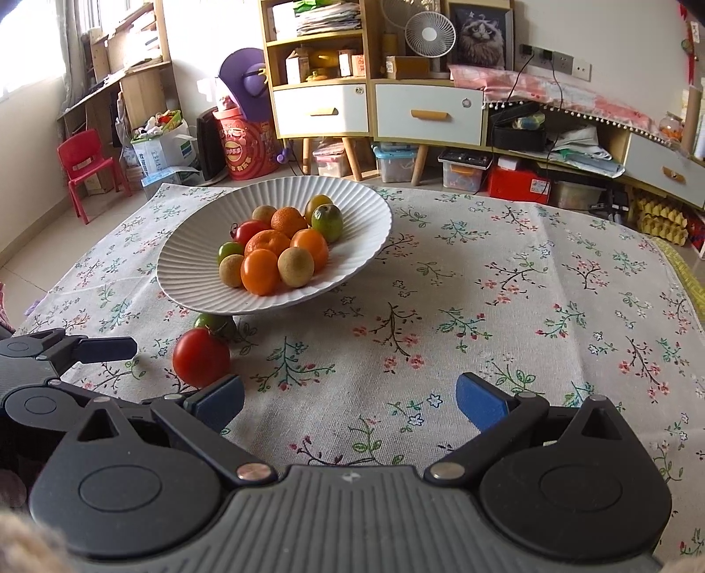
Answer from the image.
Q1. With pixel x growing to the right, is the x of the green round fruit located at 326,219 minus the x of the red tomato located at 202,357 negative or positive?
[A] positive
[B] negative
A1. A

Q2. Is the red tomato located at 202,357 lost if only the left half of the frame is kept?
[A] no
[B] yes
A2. A

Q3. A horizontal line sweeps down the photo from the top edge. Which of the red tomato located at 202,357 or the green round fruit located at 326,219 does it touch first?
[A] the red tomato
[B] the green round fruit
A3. B

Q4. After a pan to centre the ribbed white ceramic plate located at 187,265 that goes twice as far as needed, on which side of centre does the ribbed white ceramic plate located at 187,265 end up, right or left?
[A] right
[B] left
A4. A

